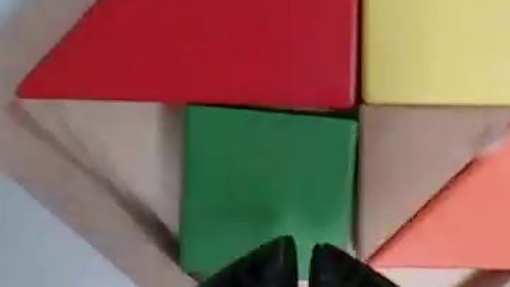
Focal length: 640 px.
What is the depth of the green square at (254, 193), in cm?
13.8
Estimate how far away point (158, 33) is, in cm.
12.8
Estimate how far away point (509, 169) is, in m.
0.14
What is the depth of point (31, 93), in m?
0.13
